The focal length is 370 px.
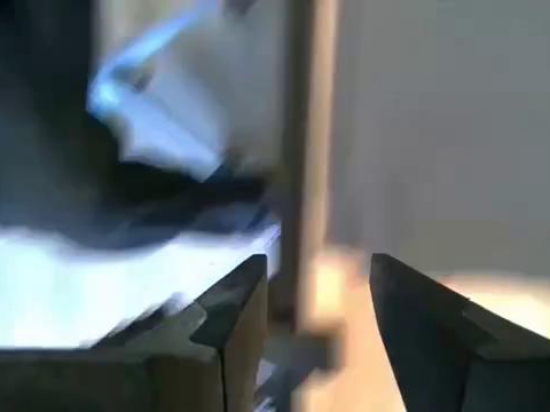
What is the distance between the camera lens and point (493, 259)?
15.5 cm

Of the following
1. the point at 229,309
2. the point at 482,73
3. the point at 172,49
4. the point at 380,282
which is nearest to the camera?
the point at 229,309

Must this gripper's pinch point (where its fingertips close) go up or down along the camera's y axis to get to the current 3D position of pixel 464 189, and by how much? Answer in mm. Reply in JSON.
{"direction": "up", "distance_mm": 26}

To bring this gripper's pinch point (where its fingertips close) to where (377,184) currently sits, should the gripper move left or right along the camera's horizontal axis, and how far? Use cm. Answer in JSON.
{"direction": "right", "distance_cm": 3.2}

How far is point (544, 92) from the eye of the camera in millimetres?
138

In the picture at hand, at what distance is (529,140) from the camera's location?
14.2 centimetres

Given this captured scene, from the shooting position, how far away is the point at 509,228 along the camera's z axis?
150 millimetres

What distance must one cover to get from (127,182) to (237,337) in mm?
169

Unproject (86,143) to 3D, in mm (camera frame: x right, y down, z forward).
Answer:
(-104, -35, 210)

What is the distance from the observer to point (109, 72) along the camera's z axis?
0.662 ft

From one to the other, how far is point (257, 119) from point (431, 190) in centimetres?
8.7

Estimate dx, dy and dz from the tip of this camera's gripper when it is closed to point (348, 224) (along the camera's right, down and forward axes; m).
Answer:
(0.021, -0.010, 0.068)

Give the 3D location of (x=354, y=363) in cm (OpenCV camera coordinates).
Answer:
(4.0, 7.9, 18.5)

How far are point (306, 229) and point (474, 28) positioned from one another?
4.33 inches

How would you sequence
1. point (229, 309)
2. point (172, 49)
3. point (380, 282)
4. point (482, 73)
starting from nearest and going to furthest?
point (229, 309)
point (380, 282)
point (482, 73)
point (172, 49)

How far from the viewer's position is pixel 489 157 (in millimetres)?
149

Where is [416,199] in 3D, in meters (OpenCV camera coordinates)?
(0.063, -0.003, 0.163)

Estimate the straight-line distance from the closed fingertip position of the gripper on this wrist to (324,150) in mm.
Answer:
80

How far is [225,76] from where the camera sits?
183 mm

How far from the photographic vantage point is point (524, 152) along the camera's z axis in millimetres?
144

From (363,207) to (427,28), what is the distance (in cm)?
8.0

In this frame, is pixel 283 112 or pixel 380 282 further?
pixel 283 112

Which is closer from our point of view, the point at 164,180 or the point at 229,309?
the point at 229,309

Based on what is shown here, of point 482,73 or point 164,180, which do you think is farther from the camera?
point 164,180

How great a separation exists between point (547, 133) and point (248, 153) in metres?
0.127

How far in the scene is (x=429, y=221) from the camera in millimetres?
162

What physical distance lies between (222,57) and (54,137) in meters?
0.103
